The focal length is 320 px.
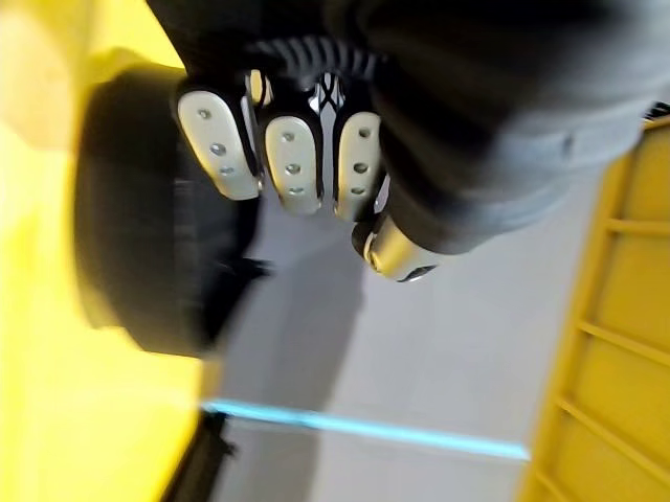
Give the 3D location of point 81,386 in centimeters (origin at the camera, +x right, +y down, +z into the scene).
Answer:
(-11.9, 5.7, 14.3)

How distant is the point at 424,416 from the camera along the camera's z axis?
90.9 centimetres

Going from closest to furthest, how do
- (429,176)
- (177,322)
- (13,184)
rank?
(429,176), (13,184), (177,322)

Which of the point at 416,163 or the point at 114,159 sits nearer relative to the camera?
the point at 416,163

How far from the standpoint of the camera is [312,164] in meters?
0.101

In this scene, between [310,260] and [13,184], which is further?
[310,260]

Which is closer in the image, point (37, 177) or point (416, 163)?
point (416, 163)

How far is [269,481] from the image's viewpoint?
83.9cm

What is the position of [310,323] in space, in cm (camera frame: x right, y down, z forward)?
(-8.7, 16.4, 80.9)

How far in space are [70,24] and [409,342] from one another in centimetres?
87.5

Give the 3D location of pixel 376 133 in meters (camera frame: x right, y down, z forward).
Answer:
(0.009, -0.034, 0.084)

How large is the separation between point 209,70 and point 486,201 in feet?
0.234

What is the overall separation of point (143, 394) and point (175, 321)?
90 mm

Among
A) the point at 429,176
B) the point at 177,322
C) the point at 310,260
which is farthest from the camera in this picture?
the point at 310,260

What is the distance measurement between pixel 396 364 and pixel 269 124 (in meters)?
0.867

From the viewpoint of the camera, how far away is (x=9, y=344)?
10.4 cm

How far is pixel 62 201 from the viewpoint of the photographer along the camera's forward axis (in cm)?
11.6

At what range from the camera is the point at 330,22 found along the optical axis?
0.062 metres

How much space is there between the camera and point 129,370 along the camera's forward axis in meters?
0.184

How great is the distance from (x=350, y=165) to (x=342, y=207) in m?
0.018

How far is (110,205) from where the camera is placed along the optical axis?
0.127 metres

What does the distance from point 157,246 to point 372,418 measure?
0.882 m

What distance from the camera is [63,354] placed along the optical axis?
0.423ft
